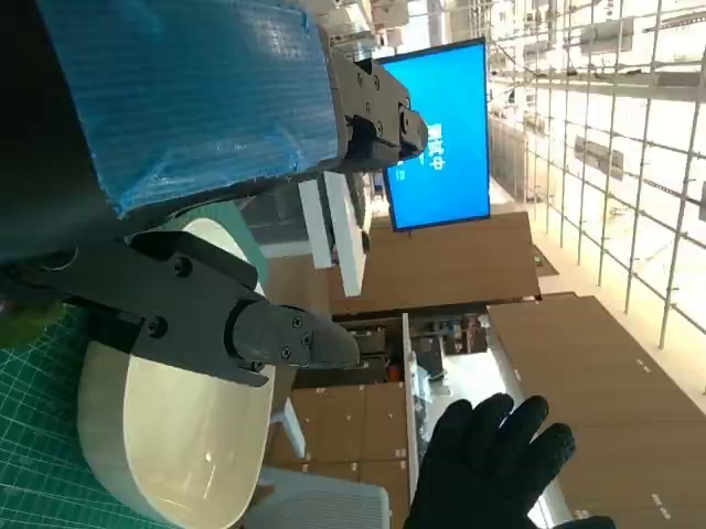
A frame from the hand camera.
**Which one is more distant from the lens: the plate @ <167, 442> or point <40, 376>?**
the plate @ <167, 442>

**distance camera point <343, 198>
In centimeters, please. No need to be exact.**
around 134 cm

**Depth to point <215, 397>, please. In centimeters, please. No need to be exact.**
around 43 cm

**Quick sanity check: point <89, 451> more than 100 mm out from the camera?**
yep

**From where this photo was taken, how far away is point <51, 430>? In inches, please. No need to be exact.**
around 10 in

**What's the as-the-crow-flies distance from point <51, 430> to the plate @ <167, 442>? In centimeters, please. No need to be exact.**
around 12 cm

